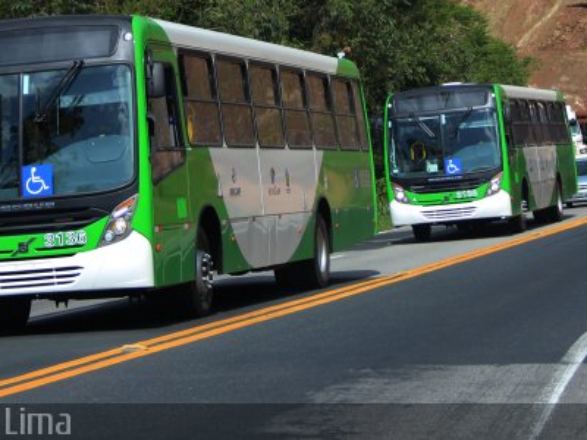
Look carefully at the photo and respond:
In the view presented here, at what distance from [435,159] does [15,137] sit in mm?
18725

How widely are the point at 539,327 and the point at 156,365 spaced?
12.6ft

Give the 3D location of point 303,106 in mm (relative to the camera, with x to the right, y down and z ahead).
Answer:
(111, -1326, 20473)

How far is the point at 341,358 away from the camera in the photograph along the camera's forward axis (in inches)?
493

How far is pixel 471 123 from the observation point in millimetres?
33140

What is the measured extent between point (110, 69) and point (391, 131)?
18697mm

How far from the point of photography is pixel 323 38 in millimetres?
48526

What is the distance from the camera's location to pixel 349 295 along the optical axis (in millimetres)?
18850

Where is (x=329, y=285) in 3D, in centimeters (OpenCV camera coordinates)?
(44, 79, 2132)

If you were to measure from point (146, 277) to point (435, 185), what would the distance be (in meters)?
18.5

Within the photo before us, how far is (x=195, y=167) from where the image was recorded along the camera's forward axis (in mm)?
16546

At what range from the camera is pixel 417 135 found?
3348 centimetres

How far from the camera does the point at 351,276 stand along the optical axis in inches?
903

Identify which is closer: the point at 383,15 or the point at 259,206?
the point at 259,206

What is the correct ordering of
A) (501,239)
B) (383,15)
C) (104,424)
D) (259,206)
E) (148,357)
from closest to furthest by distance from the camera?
(104,424) < (148,357) < (259,206) < (501,239) < (383,15)

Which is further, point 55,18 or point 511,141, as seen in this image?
point 511,141

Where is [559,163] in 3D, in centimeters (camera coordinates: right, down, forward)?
(613, -130, 4026)

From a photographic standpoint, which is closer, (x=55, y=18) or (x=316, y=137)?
(x=55, y=18)

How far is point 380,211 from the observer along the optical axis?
45.6 meters

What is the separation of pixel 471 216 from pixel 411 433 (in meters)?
24.0

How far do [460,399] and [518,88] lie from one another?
2664 cm

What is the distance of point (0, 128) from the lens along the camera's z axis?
1533 centimetres

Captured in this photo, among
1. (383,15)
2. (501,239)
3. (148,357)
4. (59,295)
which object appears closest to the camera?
(148,357)
